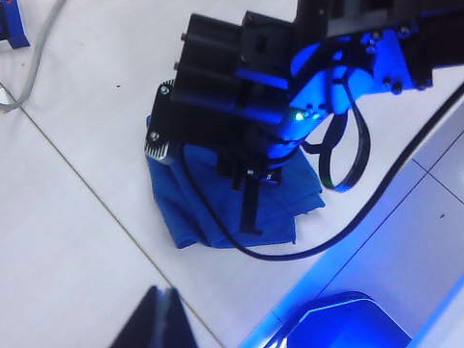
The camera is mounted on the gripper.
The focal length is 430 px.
(1) Is the rag located at (207, 214) beyond where the jaws end up after a 700 millimeters advance along their pointing direction? Yes or no?
Solution: No.
